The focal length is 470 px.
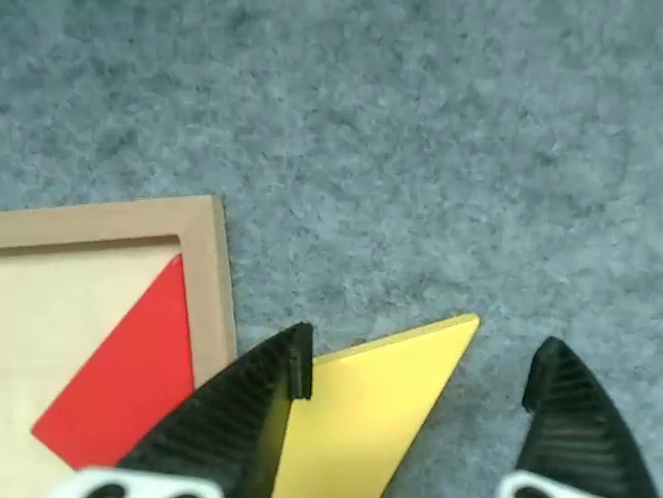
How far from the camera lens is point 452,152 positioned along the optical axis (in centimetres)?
12.3

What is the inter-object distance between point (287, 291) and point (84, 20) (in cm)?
9.4

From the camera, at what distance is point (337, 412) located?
0.125m

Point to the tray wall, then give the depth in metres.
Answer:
[211,281], 0.125 metres

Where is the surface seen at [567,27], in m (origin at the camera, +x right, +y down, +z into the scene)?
(0.059, -0.056, 0.117)

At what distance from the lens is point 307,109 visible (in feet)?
0.417

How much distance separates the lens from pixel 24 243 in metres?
0.131

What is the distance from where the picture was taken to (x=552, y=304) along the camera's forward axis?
12.4 centimetres

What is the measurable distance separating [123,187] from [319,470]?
95mm

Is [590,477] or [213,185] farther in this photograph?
[213,185]

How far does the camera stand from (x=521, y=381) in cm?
12.7

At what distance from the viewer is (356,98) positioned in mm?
125

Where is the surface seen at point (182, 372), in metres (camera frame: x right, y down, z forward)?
(-0.040, 0.033, 0.128)

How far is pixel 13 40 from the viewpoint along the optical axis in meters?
0.135

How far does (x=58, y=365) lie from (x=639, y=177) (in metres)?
0.168

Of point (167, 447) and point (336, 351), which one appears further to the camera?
point (336, 351)

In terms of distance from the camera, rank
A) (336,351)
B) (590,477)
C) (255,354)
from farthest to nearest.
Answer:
(336,351)
(255,354)
(590,477)

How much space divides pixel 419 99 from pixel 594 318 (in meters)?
0.074
